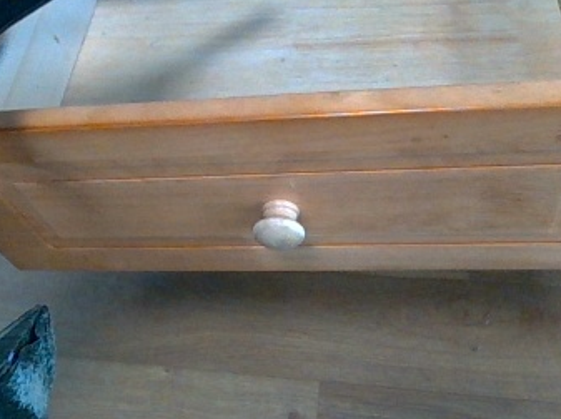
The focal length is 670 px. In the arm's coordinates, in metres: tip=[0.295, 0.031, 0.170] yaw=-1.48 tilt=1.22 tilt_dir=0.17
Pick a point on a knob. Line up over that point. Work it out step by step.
Knob: at (280, 226)
Where the gripper would land: below the image
Gap right in the image ≈ -0.031 m
Gap up in the image ≈ 0.132 m
Image right, in the arm's axes = (cos(yaw), sin(yaw)) = (cos(-1.48), sin(-1.48)) = (0.091, -0.996)
Image up, in the arm's axes = (-sin(yaw), cos(yaw)) = (0.996, 0.091)
Move = gap right × image right + gap up × image up = -0.031 × (0.091, -0.996) + 0.132 × (0.996, 0.091) = (0.129, 0.043) m
New position = tip + move = (0.295, 0.031) + (0.129, 0.043) = (0.424, 0.074) m
Distance to move = √(0.129² + 0.043²) = 0.136 m
Lined up already (within 0.02 m)? 0.136 ≥ 0.02, so no
